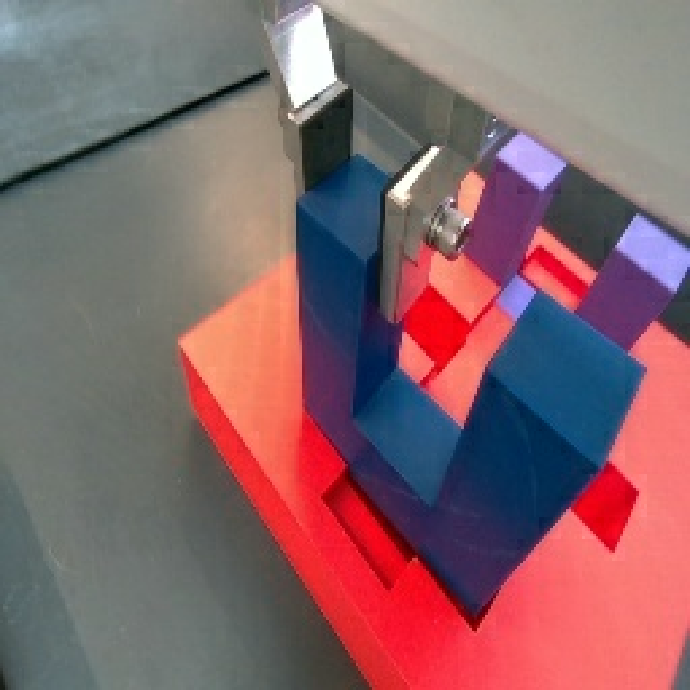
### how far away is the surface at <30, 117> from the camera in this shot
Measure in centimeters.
roughly 33.2 cm

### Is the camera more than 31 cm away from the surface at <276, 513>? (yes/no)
no

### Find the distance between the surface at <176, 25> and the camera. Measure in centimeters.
roughly 39.2 cm

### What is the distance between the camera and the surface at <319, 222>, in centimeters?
roughly 13.7 cm

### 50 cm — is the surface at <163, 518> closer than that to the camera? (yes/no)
yes

